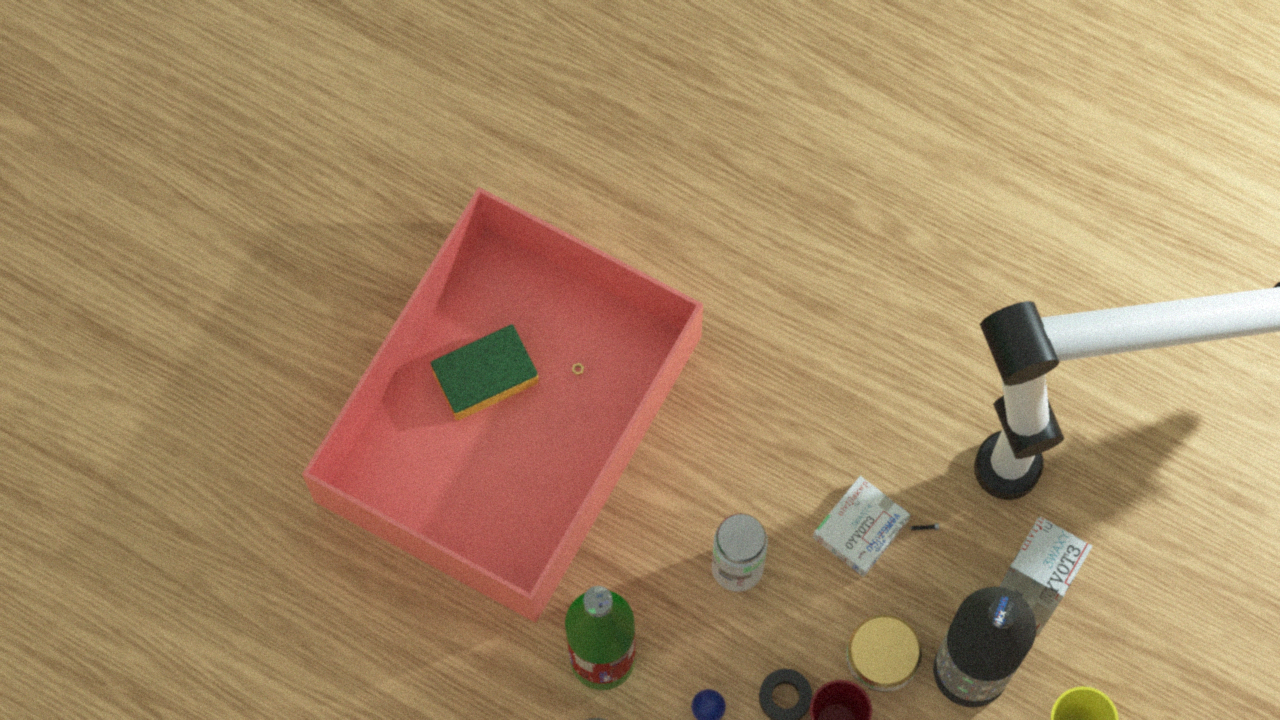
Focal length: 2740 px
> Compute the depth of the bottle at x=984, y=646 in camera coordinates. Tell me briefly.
290 centimeters or so.
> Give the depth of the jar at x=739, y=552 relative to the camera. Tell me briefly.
The camera is 305 centimeters from the jar at x=739, y=552.
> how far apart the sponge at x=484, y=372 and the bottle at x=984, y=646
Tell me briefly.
70 centimeters or so.
